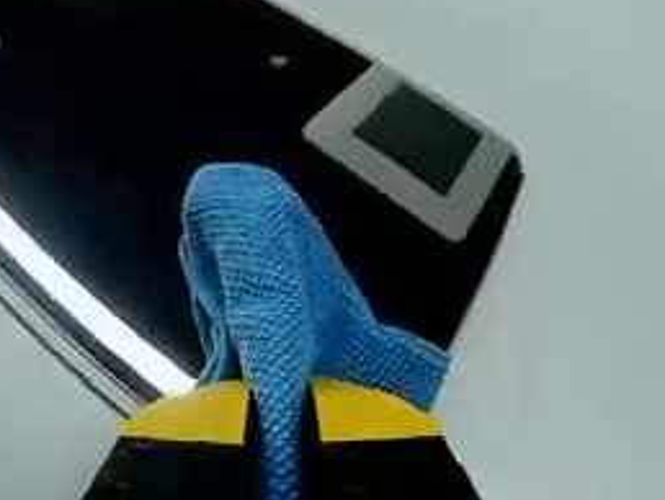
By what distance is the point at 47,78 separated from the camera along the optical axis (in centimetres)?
16.4

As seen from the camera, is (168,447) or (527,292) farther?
(527,292)

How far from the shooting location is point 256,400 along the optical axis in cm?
10.4

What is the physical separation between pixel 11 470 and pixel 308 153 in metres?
0.132

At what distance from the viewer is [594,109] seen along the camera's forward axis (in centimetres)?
25.6

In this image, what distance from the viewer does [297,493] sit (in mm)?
93

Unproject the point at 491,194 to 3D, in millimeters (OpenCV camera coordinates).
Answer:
(58, -18, 192)

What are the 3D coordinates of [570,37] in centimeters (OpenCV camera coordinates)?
(15.1, -12.1, 29.3)

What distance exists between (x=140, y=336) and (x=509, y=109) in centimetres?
18.3

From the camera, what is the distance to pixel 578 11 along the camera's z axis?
12.62 inches

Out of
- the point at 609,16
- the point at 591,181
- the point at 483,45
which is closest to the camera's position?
the point at 591,181

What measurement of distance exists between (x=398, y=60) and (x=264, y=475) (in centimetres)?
18.7

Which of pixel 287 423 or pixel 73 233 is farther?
pixel 73 233

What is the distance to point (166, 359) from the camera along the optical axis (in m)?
0.132

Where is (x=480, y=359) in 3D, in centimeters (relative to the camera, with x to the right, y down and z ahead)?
(4.6, 3.5, 16.2)

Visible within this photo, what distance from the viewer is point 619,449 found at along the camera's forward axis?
0.520 feet

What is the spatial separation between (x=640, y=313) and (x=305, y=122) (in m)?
0.151

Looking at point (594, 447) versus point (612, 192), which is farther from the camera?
point (612, 192)

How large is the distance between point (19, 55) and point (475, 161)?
6.94 inches

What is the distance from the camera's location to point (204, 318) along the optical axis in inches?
5.37

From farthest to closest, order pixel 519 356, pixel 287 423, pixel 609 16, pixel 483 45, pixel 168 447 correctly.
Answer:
pixel 609 16
pixel 483 45
pixel 519 356
pixel 287 423
pixel 168 447

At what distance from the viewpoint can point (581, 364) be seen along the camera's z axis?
0.562ft
